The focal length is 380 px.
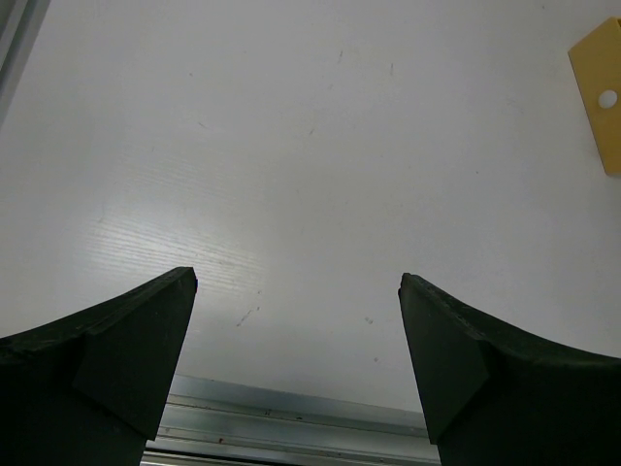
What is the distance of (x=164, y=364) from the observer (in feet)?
0.394

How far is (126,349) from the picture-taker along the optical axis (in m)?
0.095

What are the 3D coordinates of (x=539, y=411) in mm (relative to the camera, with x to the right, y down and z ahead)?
(37, 28, 61)

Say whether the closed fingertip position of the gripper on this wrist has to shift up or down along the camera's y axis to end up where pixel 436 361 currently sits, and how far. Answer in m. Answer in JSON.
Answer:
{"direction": "down", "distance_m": 0.019}

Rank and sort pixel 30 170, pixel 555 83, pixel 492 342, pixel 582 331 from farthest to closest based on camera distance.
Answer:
pixel 555 83 → pixel 582 331 → pixel 30 170 → pixel 492 342

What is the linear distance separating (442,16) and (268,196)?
330 millimetres

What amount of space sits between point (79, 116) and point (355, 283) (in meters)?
0.322

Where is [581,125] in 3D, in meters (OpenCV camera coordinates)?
(0.360, -0.147, 0.500)

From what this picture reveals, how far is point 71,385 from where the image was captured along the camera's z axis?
0.073 m

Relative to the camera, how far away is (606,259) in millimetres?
473

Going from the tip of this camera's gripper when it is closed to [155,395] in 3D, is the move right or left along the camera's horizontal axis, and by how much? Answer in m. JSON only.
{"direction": "left", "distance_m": 0.041}

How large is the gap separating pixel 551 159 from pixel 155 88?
478mm

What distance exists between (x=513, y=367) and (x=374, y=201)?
1.176ft

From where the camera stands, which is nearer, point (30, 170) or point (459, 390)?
point (459, 390)

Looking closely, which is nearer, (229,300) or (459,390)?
(459,390)

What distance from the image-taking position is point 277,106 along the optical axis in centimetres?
41.3

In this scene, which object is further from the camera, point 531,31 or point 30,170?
point 531,31

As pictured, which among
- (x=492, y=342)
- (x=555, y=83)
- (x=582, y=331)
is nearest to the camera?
(x=492, y=342)

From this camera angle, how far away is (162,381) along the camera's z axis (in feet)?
0.390

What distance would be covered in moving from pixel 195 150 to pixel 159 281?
11.37 inches

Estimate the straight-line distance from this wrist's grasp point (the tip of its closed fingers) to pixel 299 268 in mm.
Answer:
242

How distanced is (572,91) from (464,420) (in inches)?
22.66

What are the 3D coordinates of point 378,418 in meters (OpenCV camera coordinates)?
(0.070, 0.186, 0.387)

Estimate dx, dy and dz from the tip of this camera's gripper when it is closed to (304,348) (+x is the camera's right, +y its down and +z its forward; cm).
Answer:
(0.0, 9.4, 23.0)

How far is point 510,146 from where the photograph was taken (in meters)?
0.470

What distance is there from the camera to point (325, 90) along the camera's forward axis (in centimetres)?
42.8

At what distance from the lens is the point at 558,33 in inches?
20.37
